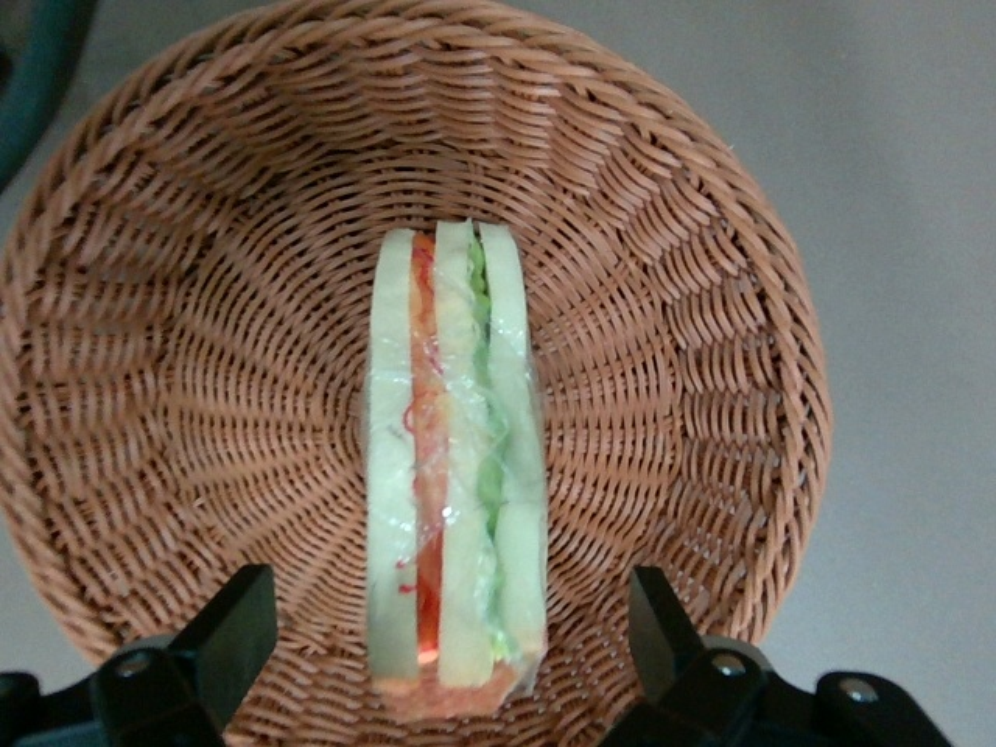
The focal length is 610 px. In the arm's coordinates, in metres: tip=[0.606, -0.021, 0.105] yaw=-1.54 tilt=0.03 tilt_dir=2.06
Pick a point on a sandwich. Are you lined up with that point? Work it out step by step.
Sandwich: at (455, 536)
Spot straight below the gripper: (457, 574)
Error right in the image ≈ 0.000 m
Error up in the image ≈ 0.014 m
Image right, in the arm's axes = (cos(yaw), sin(yaw)) = (cos(-1.54), sin(-1.54)) = (0.031, -1.000)
Image up, in the arm's axes = (-sin(yaw), cos(yaw)) = (1.000, 0.031)
Move = error right · image right + error up · image up = 0.000 · (0.031, -1.000) + 0.014 · (1.000, 0.031) = (0.014, 0.000) m
Goal = tip + move = (0.606, -0.021) + (0.014, 0.000) = (0.620, -0.021) m
Length of the move = √(0.014² + 0.000²) = 0.014 m
Lined up (within 0.02 m)? 0.014 < 0.02, so yes
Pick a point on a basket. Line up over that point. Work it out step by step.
Basket: at (187, 389)
Spot straight below the gripper: (457, 574)
Error right in the image ≈ -0.119 m
Error up in the image ≈ 0.035 m
Image right, in the arm's axes = (cos(yaw), sin(yaw)) = (cos(-1.54), sin(-1.54)) = (0.031, -1.000)
Image up, in the arm's axes = (-sin(yaw), cos(yaw)) = (1.000, 0.031)
Move = error right · image right + error up · image up = -0.119 · (0.031, -1.000) + 0.035 · (1.000, 0.031) = (0.031, 0.120) m
Goal = tip + move = (0.606, -0.021) + (0.031, 0.120) = (0.637, 0.099) m
Length of the move = √(0.031² + 0.120²) = 0.124 m
Lined up to begin with (within 0.02 m)? 0.124 ≥ 0.02, so no
